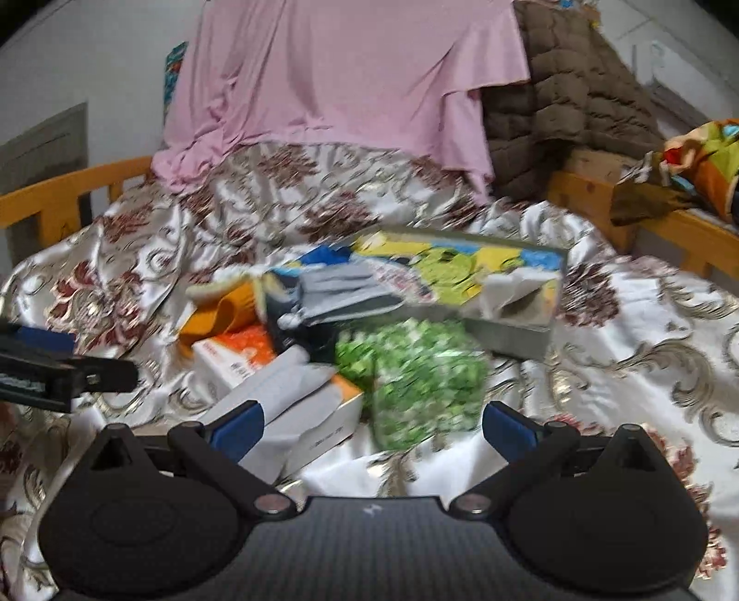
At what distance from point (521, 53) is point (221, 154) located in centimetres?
93.1

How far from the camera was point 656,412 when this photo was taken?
0.23 m

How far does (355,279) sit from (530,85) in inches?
31.44

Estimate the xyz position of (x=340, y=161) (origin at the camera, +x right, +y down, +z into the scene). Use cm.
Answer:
(-8.3, -39.8, 79.1)

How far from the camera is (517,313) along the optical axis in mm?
316

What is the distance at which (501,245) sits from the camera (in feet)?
1.72

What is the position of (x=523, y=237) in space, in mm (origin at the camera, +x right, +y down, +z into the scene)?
(290, -160, 606)

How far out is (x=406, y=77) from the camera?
37.89 inches

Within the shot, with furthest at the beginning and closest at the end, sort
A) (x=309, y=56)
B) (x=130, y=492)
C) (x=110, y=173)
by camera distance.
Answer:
(x=309, y=56), (x=110, y=173), (x=130, y=492)

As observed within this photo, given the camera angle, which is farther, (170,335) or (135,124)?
(135,124)

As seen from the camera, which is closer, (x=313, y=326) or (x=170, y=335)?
(x=313, y=326)

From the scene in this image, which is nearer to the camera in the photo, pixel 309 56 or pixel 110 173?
pixel 110 173

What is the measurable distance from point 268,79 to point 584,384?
1.25m

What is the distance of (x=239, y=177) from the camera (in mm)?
732

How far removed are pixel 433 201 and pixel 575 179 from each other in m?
0.34

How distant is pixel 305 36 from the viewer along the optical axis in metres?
0.87

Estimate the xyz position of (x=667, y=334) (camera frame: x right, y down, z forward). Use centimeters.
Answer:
(30.6, 1.4, 26.0)

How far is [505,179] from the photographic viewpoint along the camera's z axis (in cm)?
79.8

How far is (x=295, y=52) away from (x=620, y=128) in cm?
105.3

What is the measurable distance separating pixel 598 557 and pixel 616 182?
74.4 cm

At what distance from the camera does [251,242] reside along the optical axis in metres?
0.53

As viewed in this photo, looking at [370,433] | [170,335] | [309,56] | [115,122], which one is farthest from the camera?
[115,122]

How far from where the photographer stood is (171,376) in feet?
0.91
